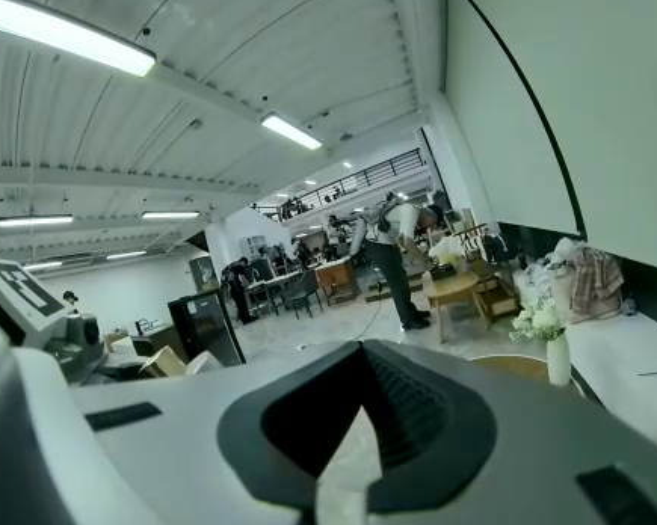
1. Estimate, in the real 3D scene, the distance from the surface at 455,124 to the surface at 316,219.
10.8 ft
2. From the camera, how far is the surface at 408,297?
7.4 ft
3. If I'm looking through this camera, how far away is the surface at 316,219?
16.0 ft
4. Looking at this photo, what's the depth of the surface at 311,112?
8.9 ft
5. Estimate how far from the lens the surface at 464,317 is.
6.7 ft
